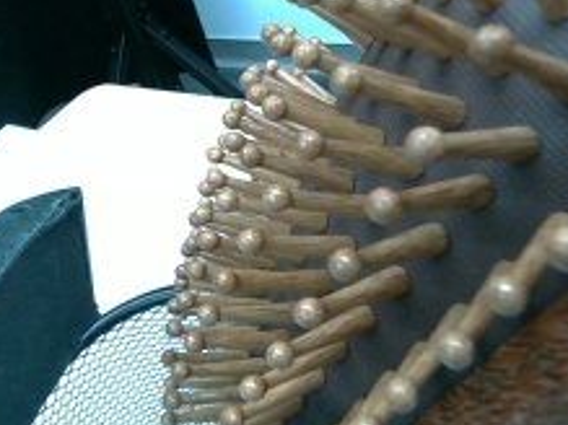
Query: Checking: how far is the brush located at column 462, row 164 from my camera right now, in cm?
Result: 5.0 cm.
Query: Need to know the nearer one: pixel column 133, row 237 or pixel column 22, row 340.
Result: Pixel column 22, row 340.
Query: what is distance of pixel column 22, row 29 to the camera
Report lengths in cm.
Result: 129.2 cm.
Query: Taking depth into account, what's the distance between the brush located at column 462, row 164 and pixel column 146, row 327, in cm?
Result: 14.0 cm.
